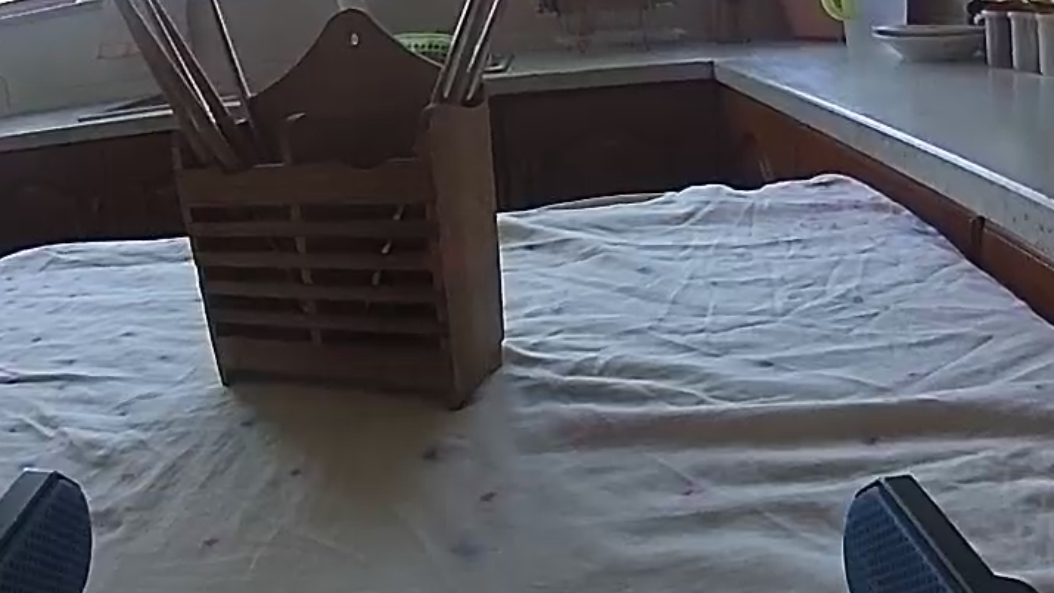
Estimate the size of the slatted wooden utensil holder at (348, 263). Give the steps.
True span ≈ 17.9 cm
Edge pixels: (326, 27), (349, 387)
Apparent span = sqrt((349 - 326)^2 + (387 - 27)^2) = 361 px
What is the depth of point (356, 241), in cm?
39.8
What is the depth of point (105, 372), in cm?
46.8
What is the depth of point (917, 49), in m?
1.13
